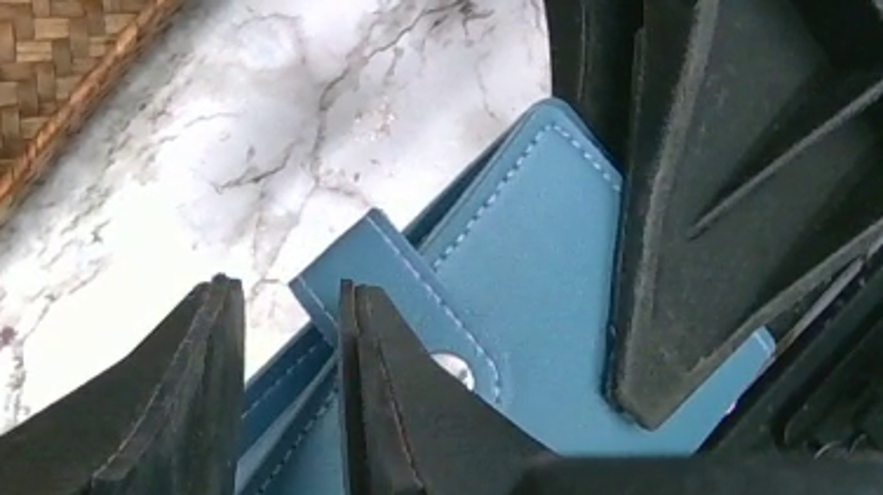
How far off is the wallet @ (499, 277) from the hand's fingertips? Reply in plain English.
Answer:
From the end effector fingertips to the wallet @ (499, 277) it is 0.039 meters.
